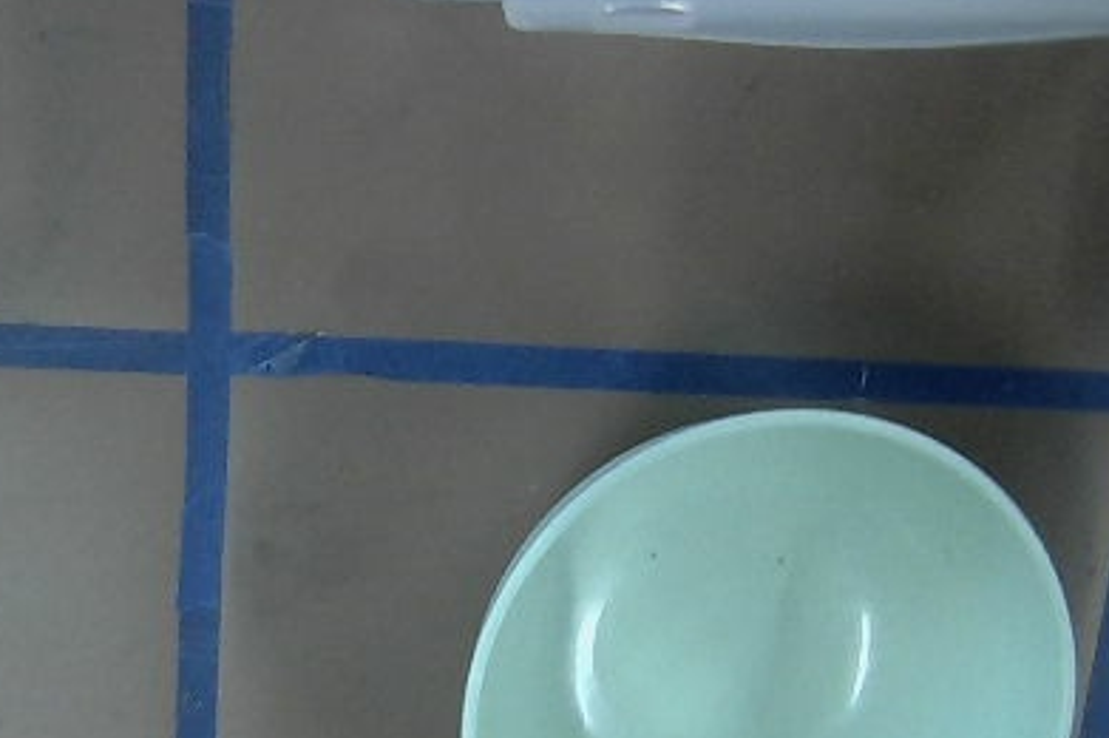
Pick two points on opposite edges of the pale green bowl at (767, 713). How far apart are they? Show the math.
Actual span ≈ 13.3 cm
Opposite edges: (466, 711), (1070, 711)
Span in pixels = 1070 − 466 = 604 px
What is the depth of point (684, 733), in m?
0.340
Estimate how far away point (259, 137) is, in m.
0.299
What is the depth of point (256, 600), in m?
0.326
